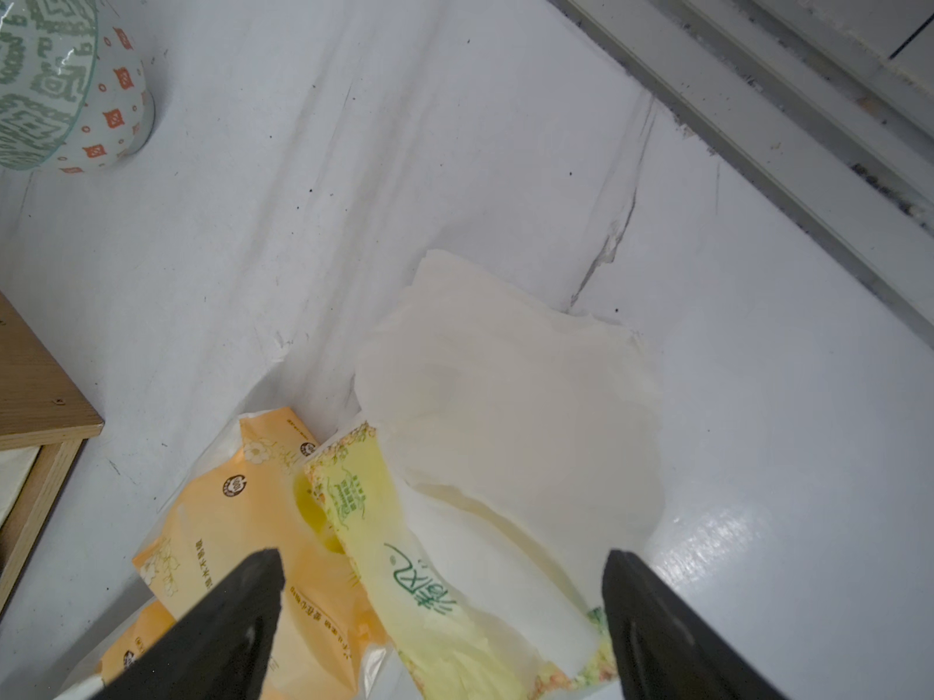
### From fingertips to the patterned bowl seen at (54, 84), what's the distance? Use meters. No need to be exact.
approx. 0.36 m

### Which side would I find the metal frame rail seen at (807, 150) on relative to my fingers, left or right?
right

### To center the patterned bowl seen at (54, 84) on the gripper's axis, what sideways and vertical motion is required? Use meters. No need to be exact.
0.25 m left, 0.12 m up

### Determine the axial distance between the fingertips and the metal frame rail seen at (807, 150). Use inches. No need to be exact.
approx. 5 in

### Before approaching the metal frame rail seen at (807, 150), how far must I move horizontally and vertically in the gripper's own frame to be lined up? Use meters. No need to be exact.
0.15 m right, 0.08 m up

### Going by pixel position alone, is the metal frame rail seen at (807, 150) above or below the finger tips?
above

